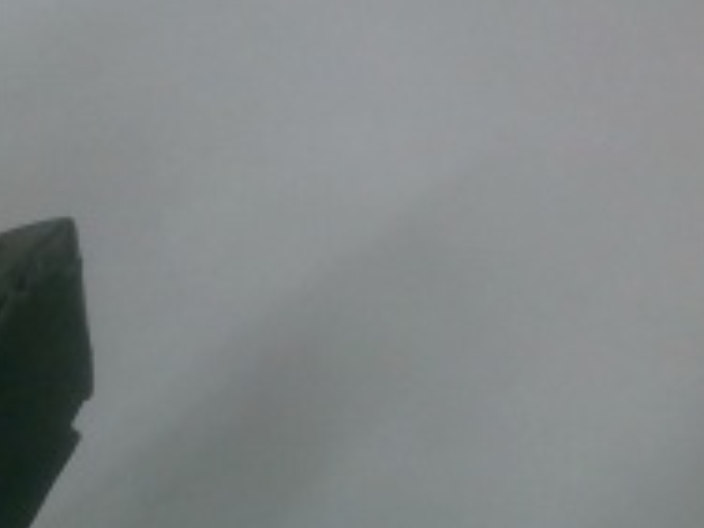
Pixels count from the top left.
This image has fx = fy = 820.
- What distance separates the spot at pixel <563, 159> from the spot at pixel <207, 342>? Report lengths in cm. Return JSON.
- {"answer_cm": 9.0}
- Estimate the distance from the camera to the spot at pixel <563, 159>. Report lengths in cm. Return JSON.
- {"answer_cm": 18.5}
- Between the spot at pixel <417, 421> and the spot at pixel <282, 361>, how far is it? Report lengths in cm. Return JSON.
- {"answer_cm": 2.7}
